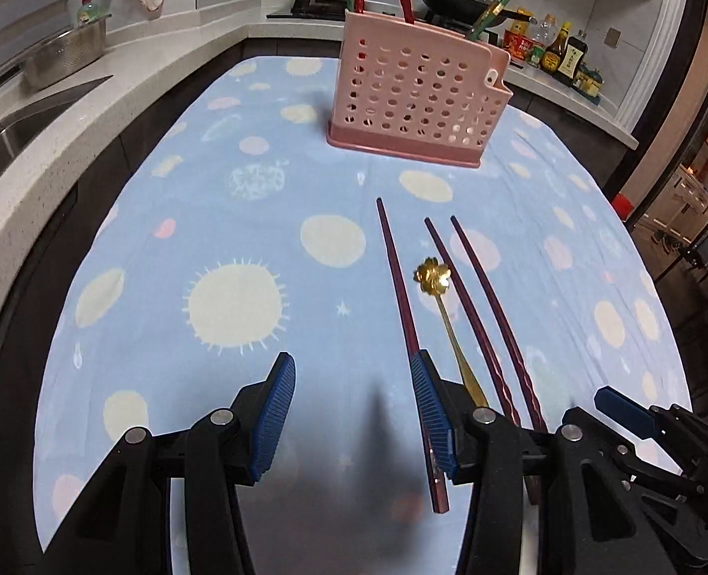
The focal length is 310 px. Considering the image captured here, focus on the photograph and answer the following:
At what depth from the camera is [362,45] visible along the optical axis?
208 millimetres

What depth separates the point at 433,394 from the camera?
0.093 metres

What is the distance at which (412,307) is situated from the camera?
204 mm

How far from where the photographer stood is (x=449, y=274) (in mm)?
214

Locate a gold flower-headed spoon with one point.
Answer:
(432,277)

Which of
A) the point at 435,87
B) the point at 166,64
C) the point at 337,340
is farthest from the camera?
the point at 166,64

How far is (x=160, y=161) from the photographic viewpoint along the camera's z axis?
0.803 feet

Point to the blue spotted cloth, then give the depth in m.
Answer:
(232,232), 0.212 m

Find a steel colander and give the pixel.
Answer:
[67,54]

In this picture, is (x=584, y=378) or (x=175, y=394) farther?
(x=584, y=378)

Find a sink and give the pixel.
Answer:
(6,137)

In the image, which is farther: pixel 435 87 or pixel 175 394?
pixel 435 87

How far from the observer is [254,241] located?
21.2 cm

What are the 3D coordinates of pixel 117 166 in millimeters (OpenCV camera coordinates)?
(-291, -145, 272)

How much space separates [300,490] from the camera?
0.433 ft

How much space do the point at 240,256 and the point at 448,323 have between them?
0.495ft

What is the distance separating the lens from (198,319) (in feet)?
0.568

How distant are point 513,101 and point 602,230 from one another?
1.883 ft

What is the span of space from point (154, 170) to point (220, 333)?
192mm

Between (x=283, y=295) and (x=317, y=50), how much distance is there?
0.706 m

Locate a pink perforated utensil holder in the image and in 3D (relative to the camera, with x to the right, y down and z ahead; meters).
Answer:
(415, 98), at (0.060, -0.181, 0.251)

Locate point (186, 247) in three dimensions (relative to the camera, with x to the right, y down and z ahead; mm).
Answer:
(-121, -28, 198)
